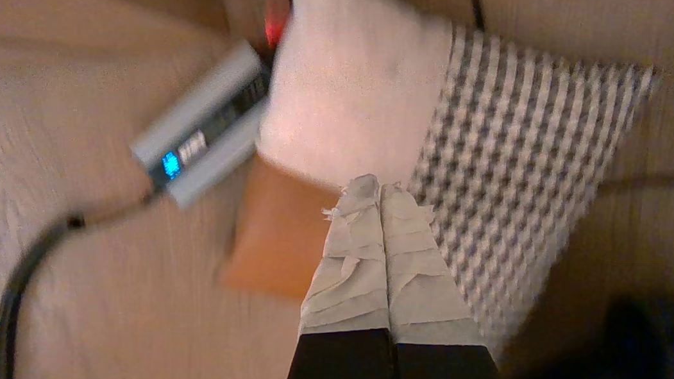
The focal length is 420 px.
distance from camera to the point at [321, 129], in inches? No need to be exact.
I'd estimate 17 in.
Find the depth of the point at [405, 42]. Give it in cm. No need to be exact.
It's roughly 44 cm from the lens.
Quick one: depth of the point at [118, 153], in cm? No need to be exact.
Around 60 cm.
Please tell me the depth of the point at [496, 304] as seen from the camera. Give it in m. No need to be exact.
The depth is 0.49 m.
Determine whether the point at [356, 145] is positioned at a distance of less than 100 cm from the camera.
yes
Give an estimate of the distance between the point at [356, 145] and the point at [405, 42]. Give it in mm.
approx 116 mm
